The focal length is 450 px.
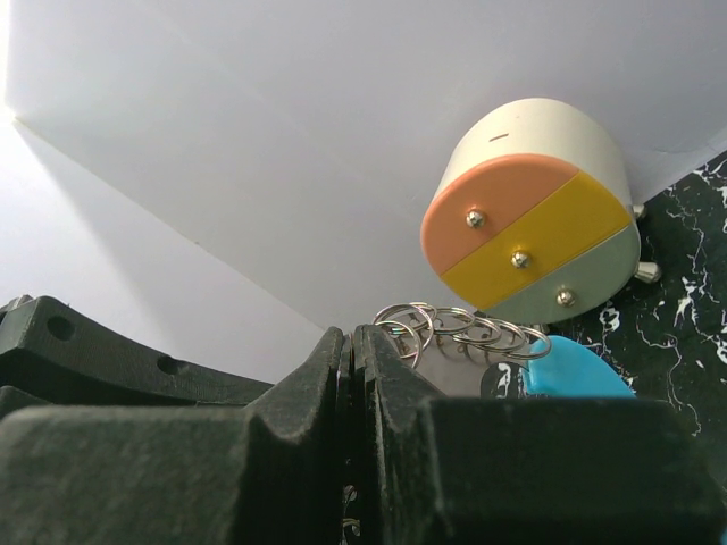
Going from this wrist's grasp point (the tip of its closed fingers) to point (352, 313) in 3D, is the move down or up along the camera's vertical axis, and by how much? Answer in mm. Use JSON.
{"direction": "down", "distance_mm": 63}

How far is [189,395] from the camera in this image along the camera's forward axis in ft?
0.438

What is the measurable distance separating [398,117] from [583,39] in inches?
10.06

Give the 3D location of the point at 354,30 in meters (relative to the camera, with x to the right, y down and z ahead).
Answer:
(-0.013, -0.336, 0.605)

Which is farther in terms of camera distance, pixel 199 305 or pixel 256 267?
pixel 256 267

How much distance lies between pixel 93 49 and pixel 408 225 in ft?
2.008

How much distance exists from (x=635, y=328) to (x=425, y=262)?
1.273 feet

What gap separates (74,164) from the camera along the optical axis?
913mm

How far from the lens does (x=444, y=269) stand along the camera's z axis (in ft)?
1.883

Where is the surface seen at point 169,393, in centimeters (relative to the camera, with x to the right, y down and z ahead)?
(-5.7, 3.4, 13.0)

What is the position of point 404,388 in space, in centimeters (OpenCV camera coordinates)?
(0.8, 2.2, 8.9)

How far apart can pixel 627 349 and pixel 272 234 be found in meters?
0.645

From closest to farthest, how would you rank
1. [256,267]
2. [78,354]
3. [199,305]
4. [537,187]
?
1. [78,354]
2. [537,187]
3. [199,305]
4. [256,267]

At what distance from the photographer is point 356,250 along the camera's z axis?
0.851 meters

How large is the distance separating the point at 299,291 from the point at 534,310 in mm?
542

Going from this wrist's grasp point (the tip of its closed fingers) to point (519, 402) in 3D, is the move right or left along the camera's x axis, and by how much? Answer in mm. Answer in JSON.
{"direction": "right", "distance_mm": 20}

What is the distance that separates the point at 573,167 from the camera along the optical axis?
0.440m

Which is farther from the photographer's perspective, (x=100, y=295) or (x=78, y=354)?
(x=100, y=295)

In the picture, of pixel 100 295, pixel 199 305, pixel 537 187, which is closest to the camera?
pixel 537 187

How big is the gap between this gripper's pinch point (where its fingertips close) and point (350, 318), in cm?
83.4

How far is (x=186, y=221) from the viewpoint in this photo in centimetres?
94.6

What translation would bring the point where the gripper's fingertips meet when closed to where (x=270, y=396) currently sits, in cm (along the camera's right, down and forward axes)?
(-1.0, 0.6, -6.4)

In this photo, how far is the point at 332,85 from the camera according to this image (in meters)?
0.665

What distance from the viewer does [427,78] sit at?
0.615 meters

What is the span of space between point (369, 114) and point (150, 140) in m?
0.442

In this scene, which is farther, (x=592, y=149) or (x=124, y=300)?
(x=124, y=300)

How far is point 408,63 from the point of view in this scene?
2.002 ft
